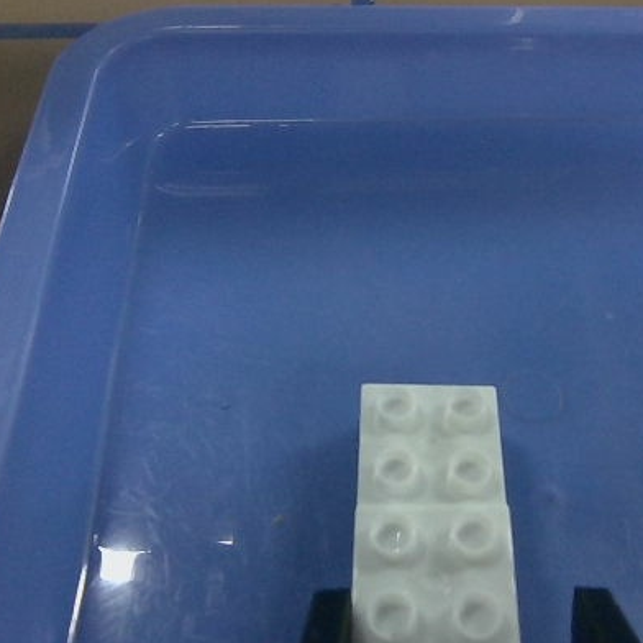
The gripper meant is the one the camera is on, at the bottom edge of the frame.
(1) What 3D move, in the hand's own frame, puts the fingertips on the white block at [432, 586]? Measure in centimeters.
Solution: 0.6 centimetres to the left, then 1.4 centimetres up, then 0.9 centimetres back.
